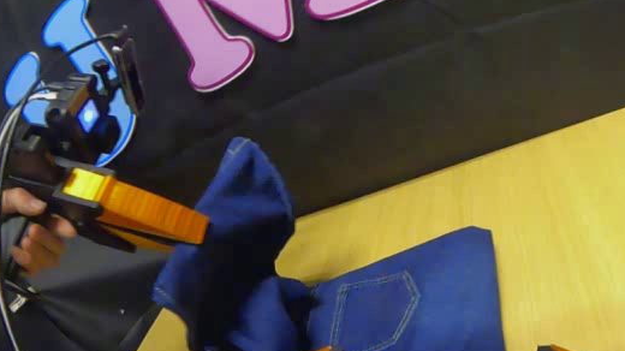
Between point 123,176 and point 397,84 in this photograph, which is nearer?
point 397,84

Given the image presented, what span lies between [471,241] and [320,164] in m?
0.303

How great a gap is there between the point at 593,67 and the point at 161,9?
608mm

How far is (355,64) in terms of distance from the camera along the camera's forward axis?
472mm

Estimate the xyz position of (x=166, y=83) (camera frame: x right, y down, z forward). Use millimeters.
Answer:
(-234, -156, 552)

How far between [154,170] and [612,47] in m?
0.754

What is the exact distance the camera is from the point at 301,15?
0.443 metres

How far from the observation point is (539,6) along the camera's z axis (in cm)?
35.8

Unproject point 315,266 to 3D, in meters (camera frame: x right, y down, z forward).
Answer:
(0.000, 0.152, 0.560)

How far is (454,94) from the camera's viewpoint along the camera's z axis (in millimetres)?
474

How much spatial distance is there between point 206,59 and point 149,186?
1.022 feet

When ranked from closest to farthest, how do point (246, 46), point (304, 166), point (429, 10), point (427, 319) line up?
point (427, 319) < point (429, 10) < point (246, 46) < point (304, 166)

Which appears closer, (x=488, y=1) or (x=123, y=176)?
(x=488, y=1)

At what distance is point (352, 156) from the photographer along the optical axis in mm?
588

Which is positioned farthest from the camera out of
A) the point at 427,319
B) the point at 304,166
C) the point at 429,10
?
the point at 304,166

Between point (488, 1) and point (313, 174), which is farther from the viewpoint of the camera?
point (313, 174)

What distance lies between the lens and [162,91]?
22.14 inches

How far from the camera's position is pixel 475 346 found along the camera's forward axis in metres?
0.261

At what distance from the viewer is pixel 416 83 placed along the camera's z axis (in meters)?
0.475

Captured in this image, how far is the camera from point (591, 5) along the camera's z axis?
33.3cm

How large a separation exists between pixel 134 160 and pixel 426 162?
518mm

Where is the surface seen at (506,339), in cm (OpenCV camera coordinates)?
(15.5, 16.0, 26.6)

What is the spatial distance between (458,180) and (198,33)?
0.443 m
